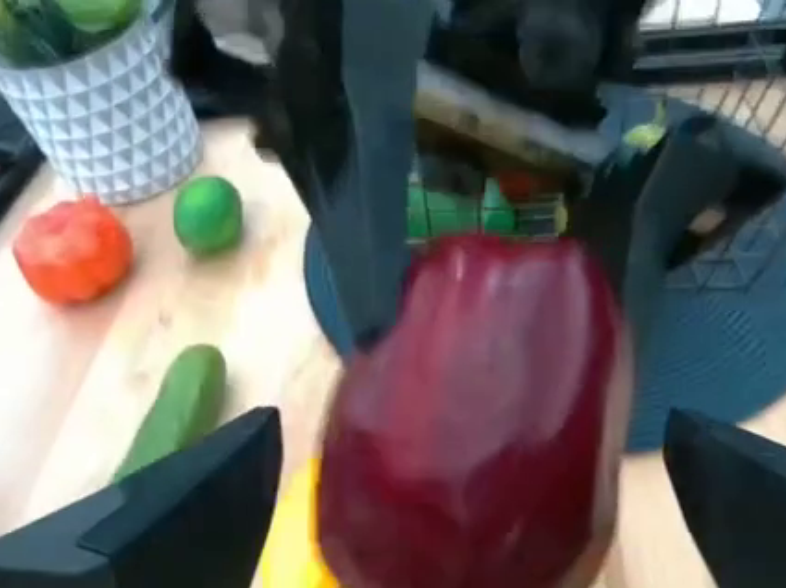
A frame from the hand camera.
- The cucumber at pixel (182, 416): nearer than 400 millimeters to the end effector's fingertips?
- yes
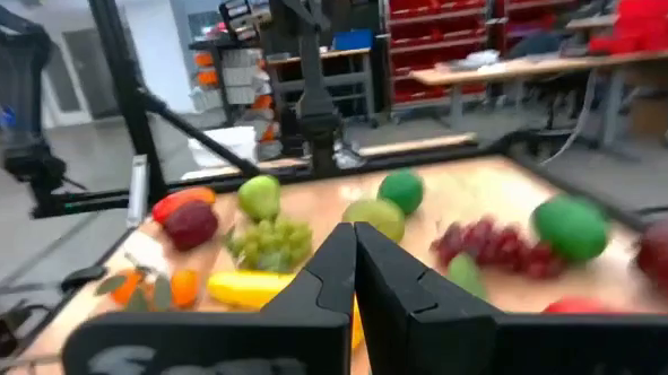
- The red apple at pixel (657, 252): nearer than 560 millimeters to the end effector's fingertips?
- yes
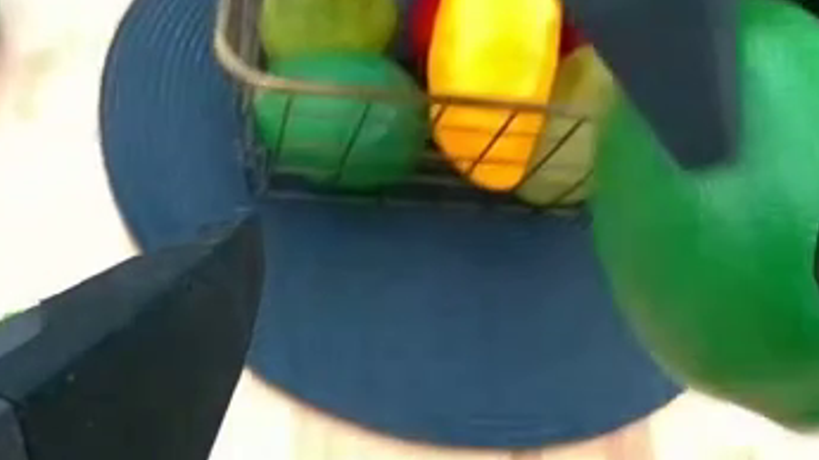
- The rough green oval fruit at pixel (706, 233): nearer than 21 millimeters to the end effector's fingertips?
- no
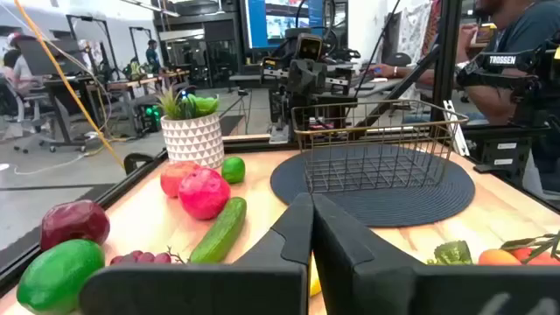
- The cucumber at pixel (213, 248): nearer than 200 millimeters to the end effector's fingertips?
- no
